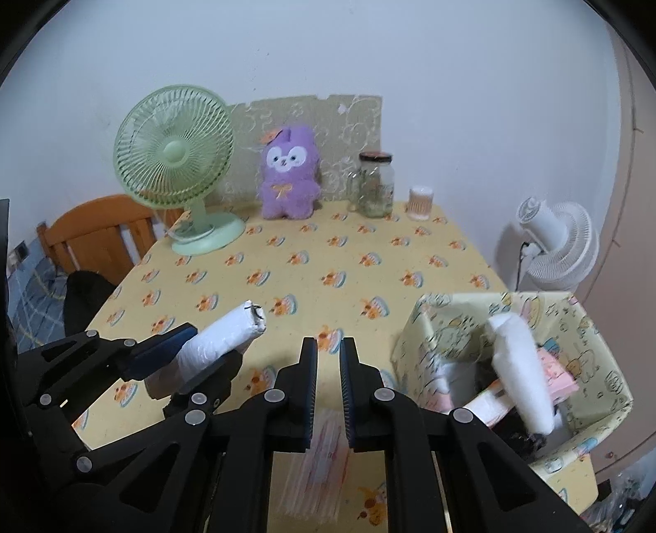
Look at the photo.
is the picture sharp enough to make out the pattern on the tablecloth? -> yes, it's clear enough to see the little repeated designs on it.
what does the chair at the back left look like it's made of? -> wood
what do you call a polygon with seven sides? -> a seven-sided polygon is called a heptagon.
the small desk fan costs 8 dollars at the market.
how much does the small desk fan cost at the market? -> it costs 8 dollars.
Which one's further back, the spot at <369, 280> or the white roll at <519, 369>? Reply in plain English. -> That's the spot at <369, 280>.
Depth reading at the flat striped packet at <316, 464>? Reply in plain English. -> 165 millimetres from the camera.
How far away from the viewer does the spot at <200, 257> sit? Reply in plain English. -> That's 450 millimetres.
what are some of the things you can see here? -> two fans, purple plush toy, jar, chair, fabric basket
